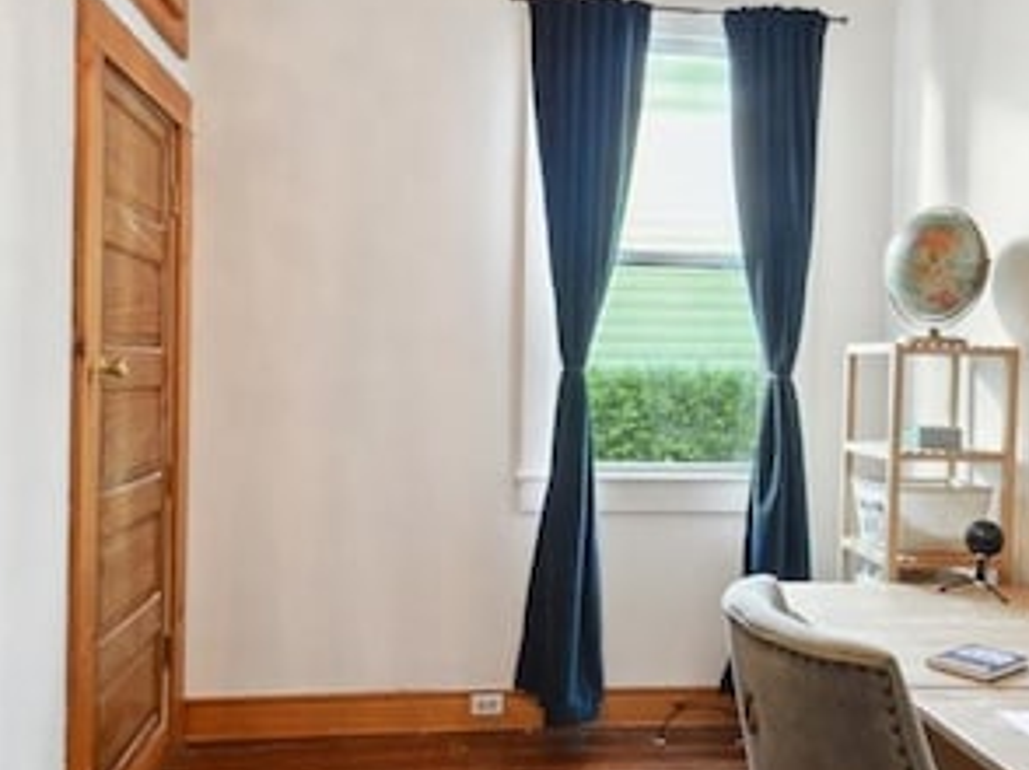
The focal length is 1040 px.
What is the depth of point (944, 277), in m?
2.769
